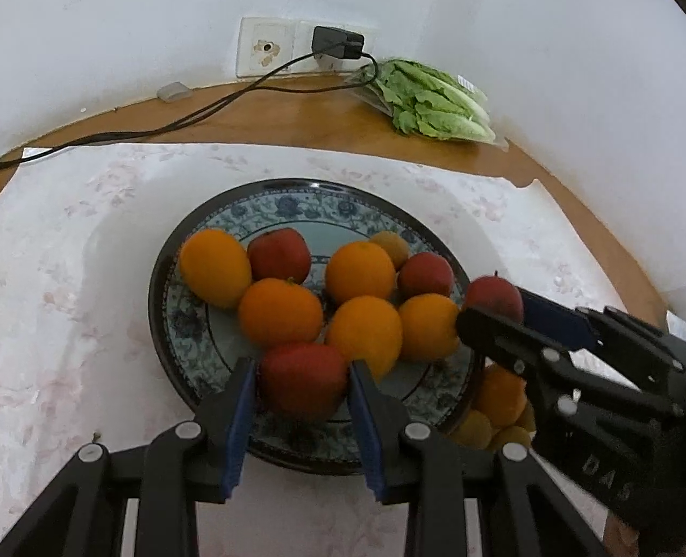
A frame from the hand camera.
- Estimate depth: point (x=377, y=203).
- roughly 220 mm
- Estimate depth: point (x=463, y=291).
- roughly 190 mm
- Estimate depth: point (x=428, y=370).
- roughly 160 mm
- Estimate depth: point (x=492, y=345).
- roughly 124 mm
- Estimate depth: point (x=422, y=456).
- roughly 70 mm
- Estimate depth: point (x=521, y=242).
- roughly 284 mm
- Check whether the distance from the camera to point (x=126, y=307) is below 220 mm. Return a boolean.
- true
